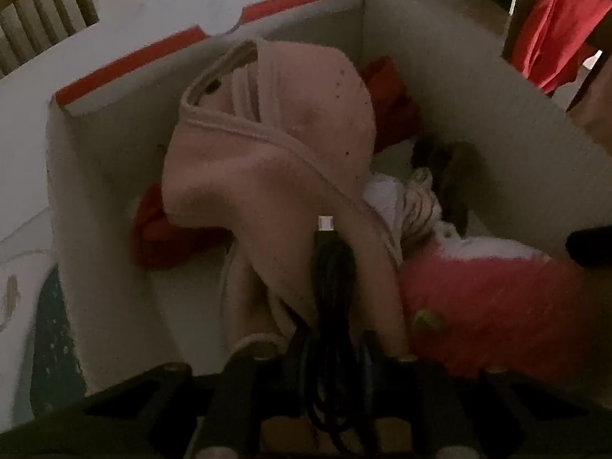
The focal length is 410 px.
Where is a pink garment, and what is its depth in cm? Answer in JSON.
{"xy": [272, 139], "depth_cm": 16.9}
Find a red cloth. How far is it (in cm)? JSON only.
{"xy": [549, 52], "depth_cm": 46.3}
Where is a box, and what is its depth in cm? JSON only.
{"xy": [546, 181], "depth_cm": 18.4}
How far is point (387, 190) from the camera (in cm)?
20.7
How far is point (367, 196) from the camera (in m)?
0.21
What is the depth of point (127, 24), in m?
0.39
